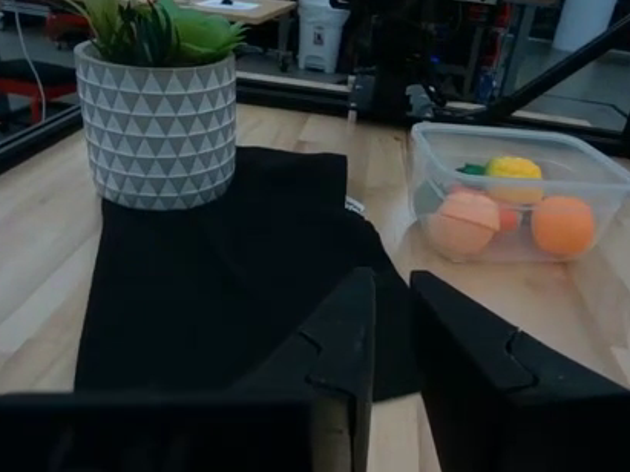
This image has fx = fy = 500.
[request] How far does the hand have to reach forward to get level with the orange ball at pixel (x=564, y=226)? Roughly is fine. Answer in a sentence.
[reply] Along the gripper's pointing direction, the orange ball at pixel (x=564, y=226) lies ahead of the fingertips by 288 mm.
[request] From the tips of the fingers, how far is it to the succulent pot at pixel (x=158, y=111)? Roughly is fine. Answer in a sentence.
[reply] The succulent pot at pixel (x=158, y=111) lies roughly 350 mm from the fingertips.
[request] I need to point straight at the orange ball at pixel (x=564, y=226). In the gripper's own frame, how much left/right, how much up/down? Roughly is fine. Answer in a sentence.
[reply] Aligning the claw with the orange ball at pixel (x=564, y=226) in the tool frame takes 169 mm to the right and 95 mm down.
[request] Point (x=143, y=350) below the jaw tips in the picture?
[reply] Yes.
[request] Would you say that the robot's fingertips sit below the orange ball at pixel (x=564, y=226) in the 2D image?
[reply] Yes.
